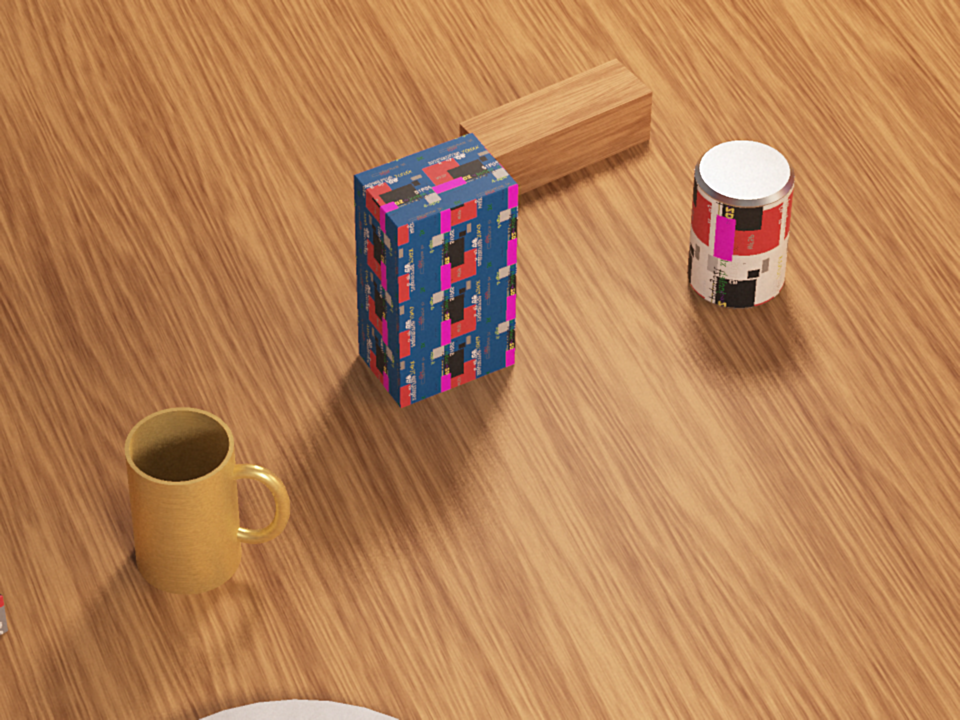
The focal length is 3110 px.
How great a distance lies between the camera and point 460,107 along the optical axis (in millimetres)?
2515

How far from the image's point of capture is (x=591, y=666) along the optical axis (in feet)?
6.86

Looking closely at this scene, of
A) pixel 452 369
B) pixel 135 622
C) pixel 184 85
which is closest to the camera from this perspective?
pixel 135 622

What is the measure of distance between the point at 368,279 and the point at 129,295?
0.725ft

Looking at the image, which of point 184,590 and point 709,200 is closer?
point 184,590

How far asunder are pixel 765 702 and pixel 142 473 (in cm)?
44.2

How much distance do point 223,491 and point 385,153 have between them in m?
0.47

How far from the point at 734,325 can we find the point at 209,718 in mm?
543

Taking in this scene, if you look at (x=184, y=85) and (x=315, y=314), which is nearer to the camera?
(x=315, y=314)

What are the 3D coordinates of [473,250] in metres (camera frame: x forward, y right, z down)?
(2.197, -0.005, -0.077)

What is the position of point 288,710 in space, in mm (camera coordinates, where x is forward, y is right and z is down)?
(2034, -125, 230)

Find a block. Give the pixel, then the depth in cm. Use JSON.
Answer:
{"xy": [566, 125], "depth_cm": 242.3}

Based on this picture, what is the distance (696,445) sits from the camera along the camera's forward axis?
2.24m

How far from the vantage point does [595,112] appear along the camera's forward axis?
243.4 cm

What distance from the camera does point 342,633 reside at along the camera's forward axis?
210.9 centimetres

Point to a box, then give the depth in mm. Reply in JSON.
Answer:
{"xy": [436, 268], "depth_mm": 2189}

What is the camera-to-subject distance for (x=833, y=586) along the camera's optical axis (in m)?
2.14

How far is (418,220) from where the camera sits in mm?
2150

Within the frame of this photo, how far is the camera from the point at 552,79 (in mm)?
2541
